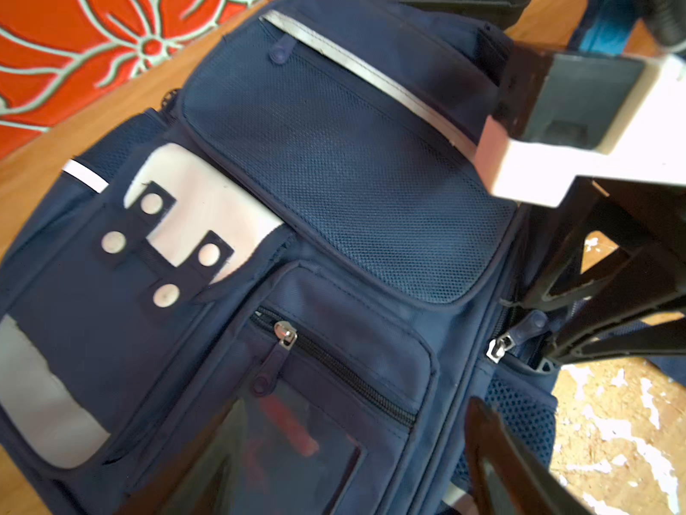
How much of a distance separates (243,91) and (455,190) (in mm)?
165

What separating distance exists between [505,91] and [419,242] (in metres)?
0.094

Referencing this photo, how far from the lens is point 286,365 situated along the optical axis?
6.94 inches

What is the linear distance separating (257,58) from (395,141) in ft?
0.400

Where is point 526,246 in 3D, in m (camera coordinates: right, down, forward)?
(0.125, -0.007, 0.192)

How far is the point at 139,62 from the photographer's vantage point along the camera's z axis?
375 mm

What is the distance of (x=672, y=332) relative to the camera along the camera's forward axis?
13.2 centimetres

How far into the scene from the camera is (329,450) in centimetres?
16.2

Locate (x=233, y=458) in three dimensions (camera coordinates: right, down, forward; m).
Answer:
(-0.035, 0.060, 0.095)

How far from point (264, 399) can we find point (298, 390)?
2.0cm

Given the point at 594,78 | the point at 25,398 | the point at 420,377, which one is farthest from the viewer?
the point at 25,398

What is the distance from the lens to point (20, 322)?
0.198m

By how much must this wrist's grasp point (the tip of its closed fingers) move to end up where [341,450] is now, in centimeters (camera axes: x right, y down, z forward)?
(-0.3, 5.0, 6.5)

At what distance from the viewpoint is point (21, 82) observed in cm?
32.5

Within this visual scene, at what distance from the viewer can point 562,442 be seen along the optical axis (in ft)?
0.672

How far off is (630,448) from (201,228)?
331mm

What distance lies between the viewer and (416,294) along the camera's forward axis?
0.560 feet

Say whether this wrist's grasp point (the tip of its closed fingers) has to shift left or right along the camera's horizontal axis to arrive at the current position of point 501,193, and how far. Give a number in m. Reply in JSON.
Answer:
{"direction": "right", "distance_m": 0.055}

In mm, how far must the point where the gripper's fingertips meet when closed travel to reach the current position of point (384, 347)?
76

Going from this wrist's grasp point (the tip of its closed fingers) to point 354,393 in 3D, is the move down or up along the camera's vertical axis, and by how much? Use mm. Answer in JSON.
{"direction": "down", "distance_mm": 24}

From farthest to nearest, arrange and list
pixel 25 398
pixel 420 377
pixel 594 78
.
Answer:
pixel 25 398, pixel 420 377, pixel 594 78

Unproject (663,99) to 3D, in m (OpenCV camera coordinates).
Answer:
(0.096, -0.044, 0.082)

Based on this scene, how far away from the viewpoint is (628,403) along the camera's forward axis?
0.682 ft

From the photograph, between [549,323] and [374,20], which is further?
[374,20]

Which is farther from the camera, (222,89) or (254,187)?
(222,89)

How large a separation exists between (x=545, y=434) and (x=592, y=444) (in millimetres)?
84
